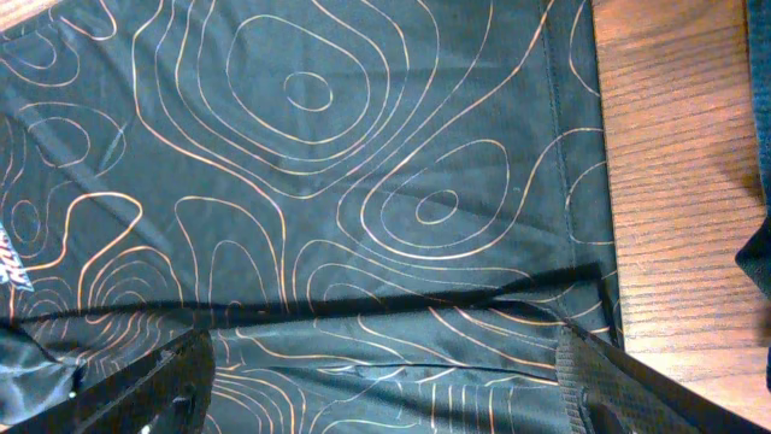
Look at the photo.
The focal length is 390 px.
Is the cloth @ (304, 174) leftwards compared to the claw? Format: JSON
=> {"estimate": true}
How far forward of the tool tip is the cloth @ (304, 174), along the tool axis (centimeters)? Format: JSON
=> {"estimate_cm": 15.1}
